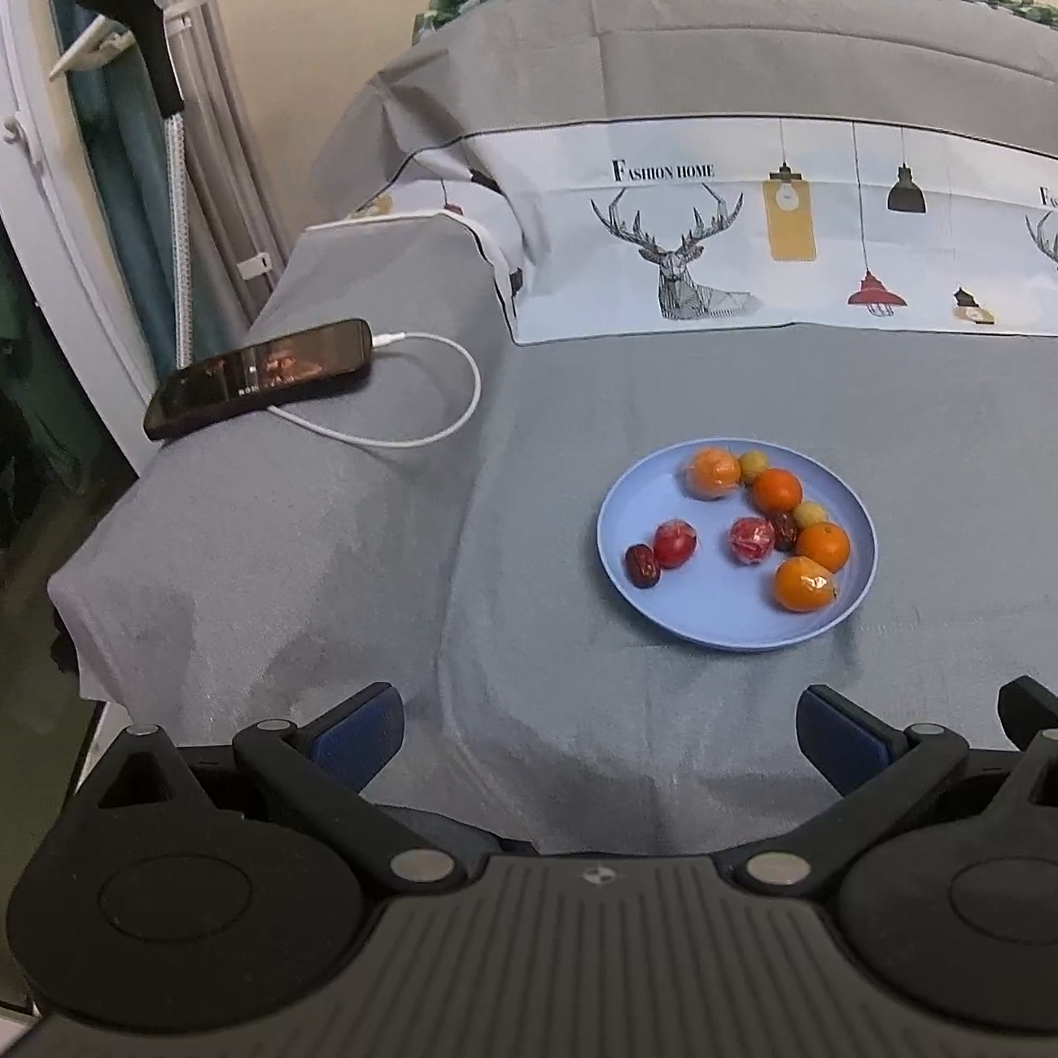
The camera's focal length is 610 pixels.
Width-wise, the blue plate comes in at 0.199 m.
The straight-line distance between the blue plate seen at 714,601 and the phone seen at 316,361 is 0.306 m.
